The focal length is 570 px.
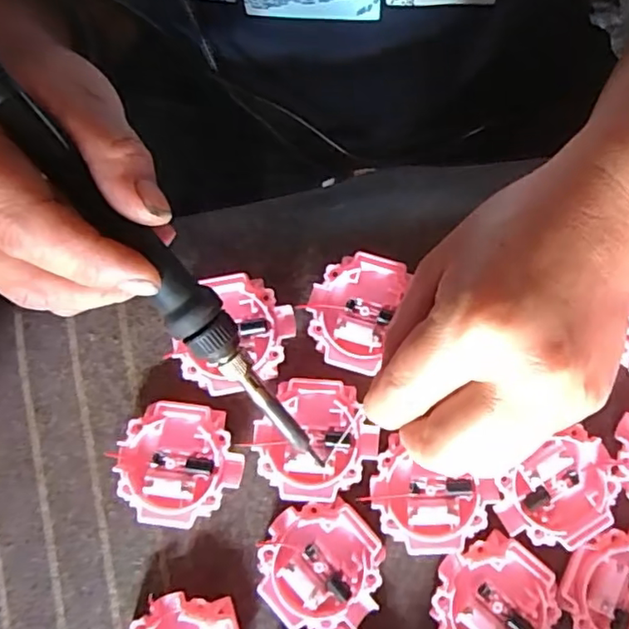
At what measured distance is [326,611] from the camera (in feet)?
0.842

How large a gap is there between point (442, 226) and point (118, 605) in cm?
23.2

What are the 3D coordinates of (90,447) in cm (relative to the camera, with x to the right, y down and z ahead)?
(-10.3, 6.1, 28.7)

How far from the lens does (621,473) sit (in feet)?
0.804

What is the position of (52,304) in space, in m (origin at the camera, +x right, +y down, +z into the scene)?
(-0.092, -0.004, 0.216)

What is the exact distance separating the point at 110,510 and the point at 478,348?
196 mm

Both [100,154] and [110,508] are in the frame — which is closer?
[100,154]

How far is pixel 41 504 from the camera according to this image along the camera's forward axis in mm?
289

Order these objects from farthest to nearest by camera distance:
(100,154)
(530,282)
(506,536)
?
(506,536) → (100,154) → (530,282)

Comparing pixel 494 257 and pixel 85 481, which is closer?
pixel 494 257

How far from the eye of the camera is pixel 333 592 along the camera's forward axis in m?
0.257

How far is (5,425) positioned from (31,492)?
3.3 centimetres

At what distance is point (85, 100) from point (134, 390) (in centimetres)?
13.4

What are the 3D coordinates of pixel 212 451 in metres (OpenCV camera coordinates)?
(-0.044, 0.060, 0.266)

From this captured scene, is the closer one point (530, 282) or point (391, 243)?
point (530, 282)

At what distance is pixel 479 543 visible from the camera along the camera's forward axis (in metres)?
0.252

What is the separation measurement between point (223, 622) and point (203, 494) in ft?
0.180

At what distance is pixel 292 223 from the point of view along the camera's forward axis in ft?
0.943

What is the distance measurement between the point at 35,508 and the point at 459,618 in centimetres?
19.9

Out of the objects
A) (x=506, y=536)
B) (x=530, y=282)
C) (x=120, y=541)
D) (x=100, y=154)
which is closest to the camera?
(x=530, y=282)

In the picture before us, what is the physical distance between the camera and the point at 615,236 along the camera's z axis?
0.197 m

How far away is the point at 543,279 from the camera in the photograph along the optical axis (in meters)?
0.183

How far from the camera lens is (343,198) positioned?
11.64 inches
